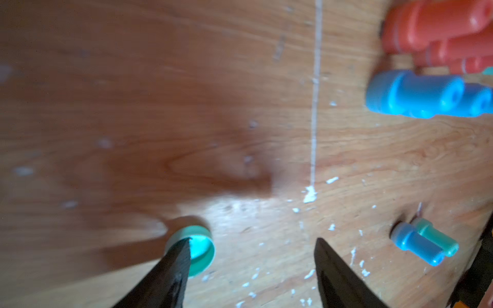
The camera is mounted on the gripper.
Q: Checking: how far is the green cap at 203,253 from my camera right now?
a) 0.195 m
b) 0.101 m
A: b) 0.101 m
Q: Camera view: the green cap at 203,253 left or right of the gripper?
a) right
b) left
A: b) left
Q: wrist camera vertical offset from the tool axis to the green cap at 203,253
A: down by 0.008 m
